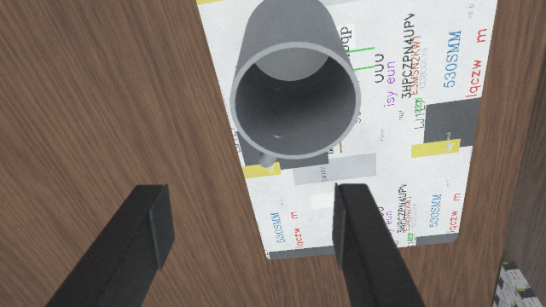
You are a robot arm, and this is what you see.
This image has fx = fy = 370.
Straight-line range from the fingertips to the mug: 8 inches.
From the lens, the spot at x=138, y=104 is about 14 inches away.
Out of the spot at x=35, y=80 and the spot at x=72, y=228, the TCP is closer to the spot at x=35, y=80.
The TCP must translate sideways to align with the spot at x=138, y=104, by 5 inches left.
